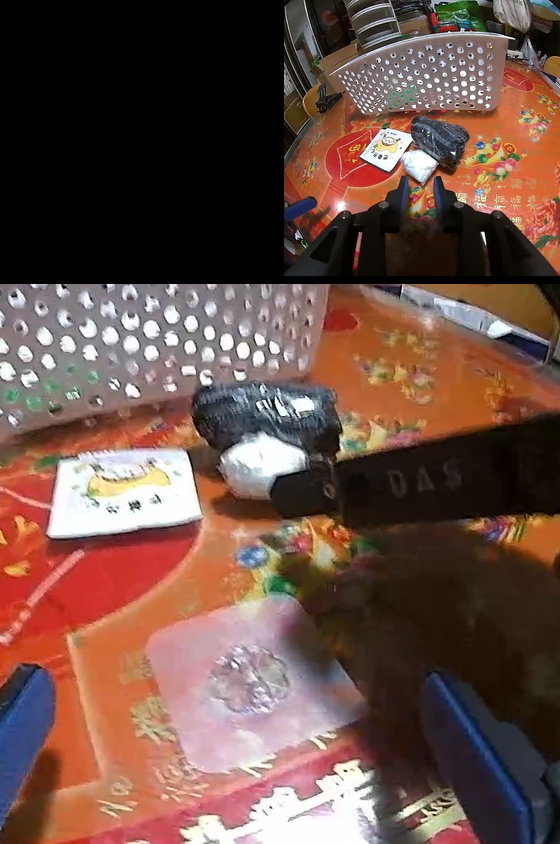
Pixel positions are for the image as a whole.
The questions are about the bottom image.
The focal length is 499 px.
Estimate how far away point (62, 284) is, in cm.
21.7
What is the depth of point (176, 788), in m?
0.128
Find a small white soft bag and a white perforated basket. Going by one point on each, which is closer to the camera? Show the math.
Small white soft bag: pixel (256, 461), depth ≈ 21.4 cm
White perforated basket: pixel (103, 319), depth ≈ 23.9 cm
Depths: 21.4 < 23.9
Answer: small white soft bag
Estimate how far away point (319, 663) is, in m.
0.163
